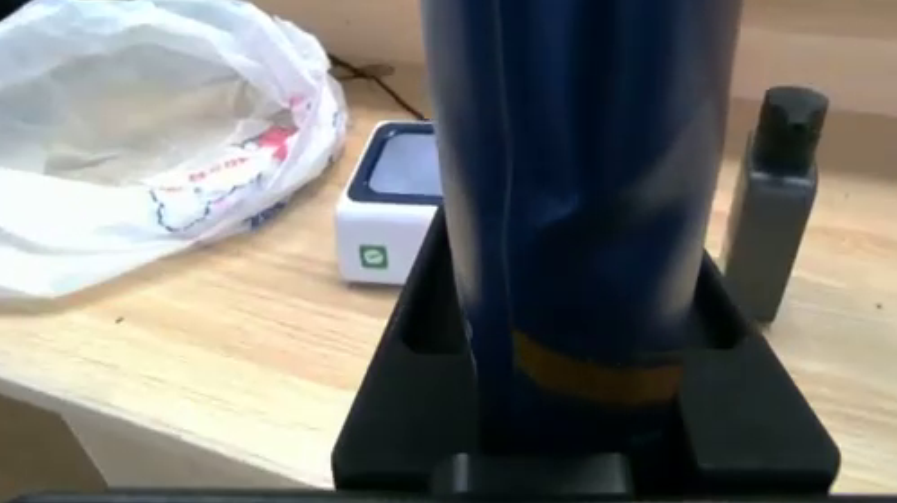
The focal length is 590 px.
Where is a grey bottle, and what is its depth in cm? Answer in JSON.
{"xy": [775, 189], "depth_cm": 30.1}
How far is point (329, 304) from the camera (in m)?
0.39
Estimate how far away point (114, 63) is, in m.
0.55
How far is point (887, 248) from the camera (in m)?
0.42
